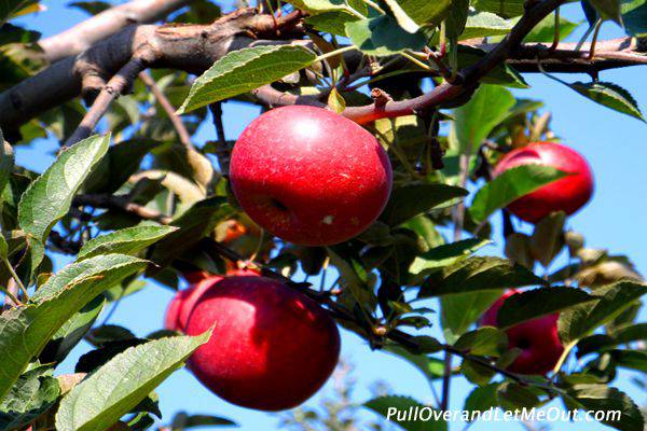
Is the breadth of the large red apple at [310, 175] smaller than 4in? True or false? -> true
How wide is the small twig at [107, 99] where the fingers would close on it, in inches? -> approximately 0.3in
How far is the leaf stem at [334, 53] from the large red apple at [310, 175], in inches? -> approximately 2.4in
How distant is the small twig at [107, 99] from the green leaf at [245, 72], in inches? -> approximately 5.9in
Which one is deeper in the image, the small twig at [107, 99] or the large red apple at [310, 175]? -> the small twig
